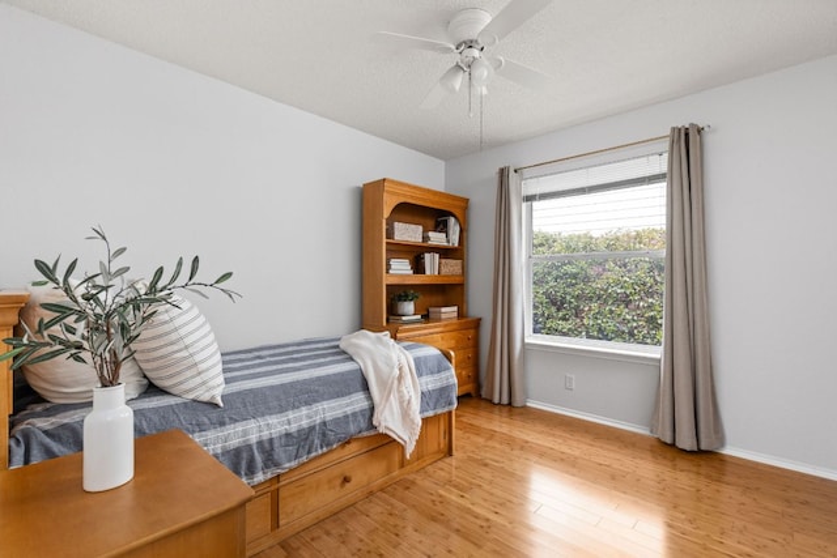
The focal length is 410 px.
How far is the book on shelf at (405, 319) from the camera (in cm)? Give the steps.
Edge pixels: (388, 319), (423, 318)
Physical size ≈ 31.0 cm
Size in pixels = √((423 − 388)² + (319 − 318)²) = 35 px
Distance = focal length × physical size ÷ size in pixels = 410 × 31.0 ÷ 35 = 363.1 cm
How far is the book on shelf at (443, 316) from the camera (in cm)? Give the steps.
Edge pixels: (428, 317), (457, 315)
Physical size ≈ 27.8 cm
Size in pixels = √((457 − 428)² + (317 − 315)²) = 29 px
Distance = focal length × physical size ÷ size in pixels = 410 × 27.8 ÷ 29 = 393.0 cm
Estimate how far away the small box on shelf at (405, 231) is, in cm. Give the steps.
Edge pixels: (387, 230), (423, 233)
Physical size ≈ 32.6 cm
Size in pixels = √((423 − 387)² + (233 − 230)²) = 36 px
Distance = focal length × physical size ÷ size in pixels = 410 × 32.6 ÷ 36 = 371.3 cm
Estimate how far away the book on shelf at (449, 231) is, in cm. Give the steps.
Edge pixels: (449, 214), (449, 245)
Physical size ≈ 31.2 cm
Size in pixels = 245 − 214 = 31 px
Distance = focal length × physical size ÷ size in pixels = 410 × 31.2 ÷ 31 = 412.6 cm
